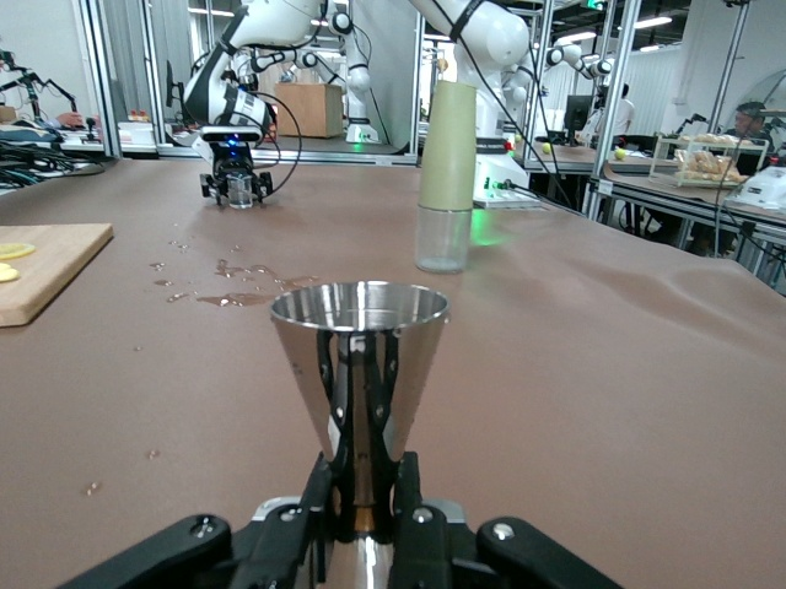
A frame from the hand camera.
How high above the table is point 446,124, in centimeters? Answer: 18.5 cm
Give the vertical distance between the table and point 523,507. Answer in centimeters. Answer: 0.0 cm
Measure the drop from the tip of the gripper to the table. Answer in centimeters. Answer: 7.5 cm
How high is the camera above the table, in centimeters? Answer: 19.4 cm
